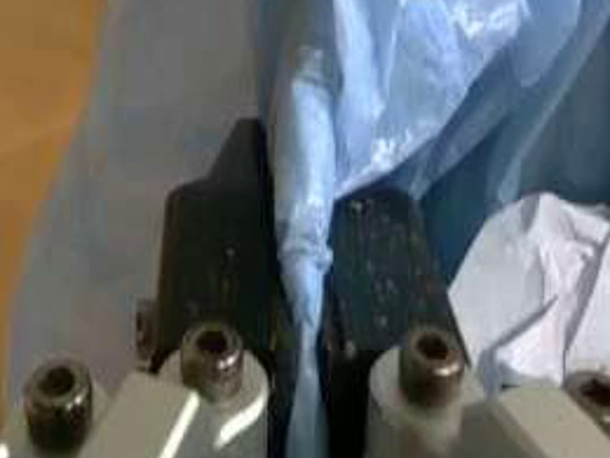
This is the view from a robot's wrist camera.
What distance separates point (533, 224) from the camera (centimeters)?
Roughly 25.1 centimeters.

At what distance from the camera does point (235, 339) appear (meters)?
Roughly 0.089 meters.

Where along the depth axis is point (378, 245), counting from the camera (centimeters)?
Roughly 10.9 centimeters.

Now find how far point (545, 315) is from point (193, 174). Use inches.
Roughly 5.8 inches.

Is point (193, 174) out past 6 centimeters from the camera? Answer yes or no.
Yes.

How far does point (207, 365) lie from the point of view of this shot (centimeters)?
Roughly 8.7 centimeters.

